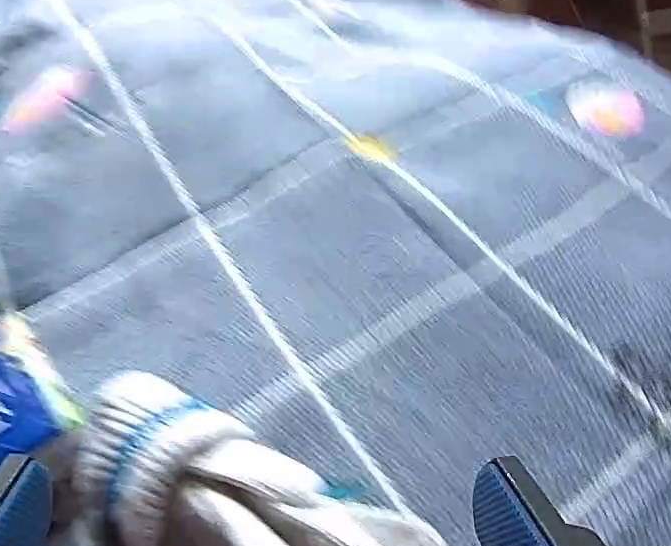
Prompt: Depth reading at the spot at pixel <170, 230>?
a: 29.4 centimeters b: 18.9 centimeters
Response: a: 29.4 centimeters

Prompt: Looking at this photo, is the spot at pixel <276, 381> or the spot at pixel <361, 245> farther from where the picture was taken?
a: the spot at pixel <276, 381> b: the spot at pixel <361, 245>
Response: b: the spot at pixel <361, 245>

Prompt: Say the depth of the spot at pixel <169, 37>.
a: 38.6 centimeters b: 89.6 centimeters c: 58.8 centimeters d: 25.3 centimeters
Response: a: 38.6 centimeters

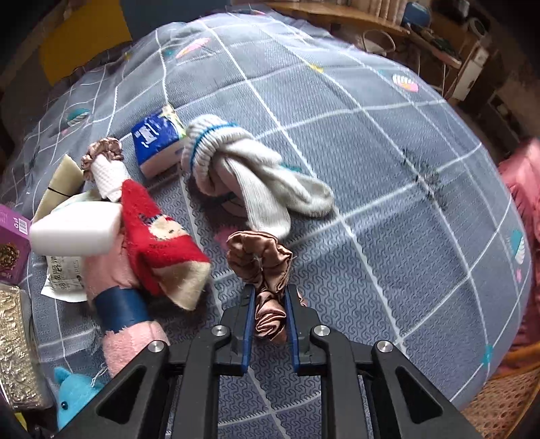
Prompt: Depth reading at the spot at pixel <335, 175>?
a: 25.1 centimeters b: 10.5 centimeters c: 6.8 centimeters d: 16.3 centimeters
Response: d: 16.3 centimeters

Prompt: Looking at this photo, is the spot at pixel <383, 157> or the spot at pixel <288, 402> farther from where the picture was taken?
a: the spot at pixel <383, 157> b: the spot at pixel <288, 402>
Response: a: the spot at pixel <383, 157>

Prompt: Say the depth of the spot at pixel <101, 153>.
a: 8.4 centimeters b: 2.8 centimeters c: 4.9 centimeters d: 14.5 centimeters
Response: d: 14.5 centimeters

